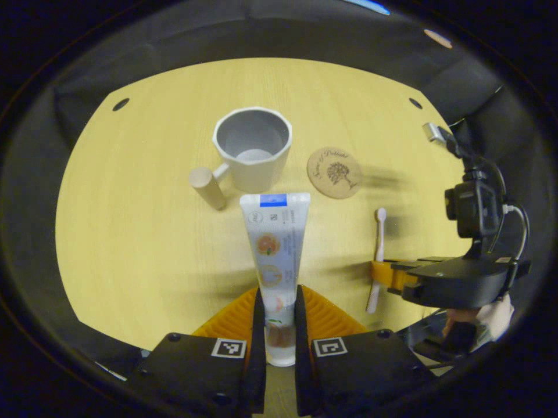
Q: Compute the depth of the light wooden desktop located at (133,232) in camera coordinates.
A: About 23.0 cm
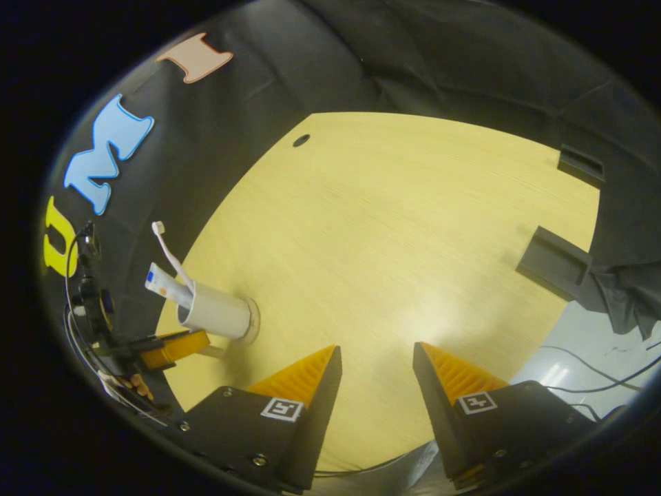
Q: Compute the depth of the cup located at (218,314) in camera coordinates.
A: About 26.5 cm
